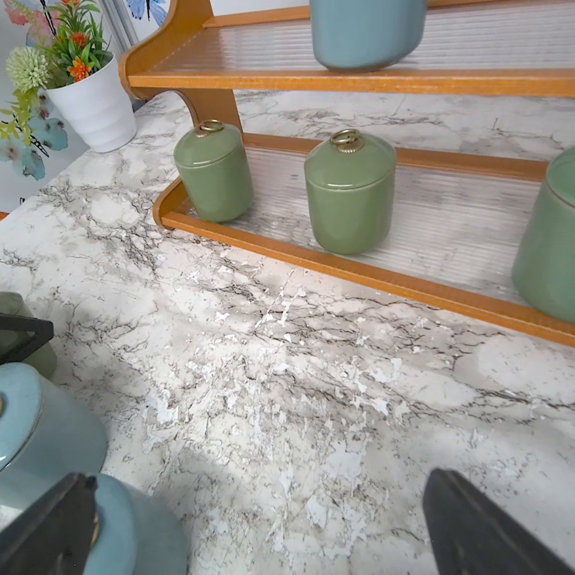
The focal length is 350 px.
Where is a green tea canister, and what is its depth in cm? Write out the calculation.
Pixel: (351, 163)
Edges: (307, 191), (393, 191)
Apparent size = 393 - 307 = 86 px
Real size ≈ 6.9 cm
Distance = focal length × real size / apparent size = 350 × 6.9 / 86 = 28.1 cm
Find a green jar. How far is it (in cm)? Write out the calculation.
Pixel: (212, 161)
Edges: (182, 179), (247, 162)
Apparent size = √((247 - 182)² + (179 - 162)²) = 67 px
Real size ≈ 7.0 cm
Distance = focal length × real size / apparent size = 350 × 7.0 / 67 = 36.6 cm
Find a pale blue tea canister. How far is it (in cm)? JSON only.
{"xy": [19, 434], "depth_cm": 21.8}
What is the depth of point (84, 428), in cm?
27.1
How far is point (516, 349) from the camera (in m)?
0.259
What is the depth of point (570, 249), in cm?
21.2
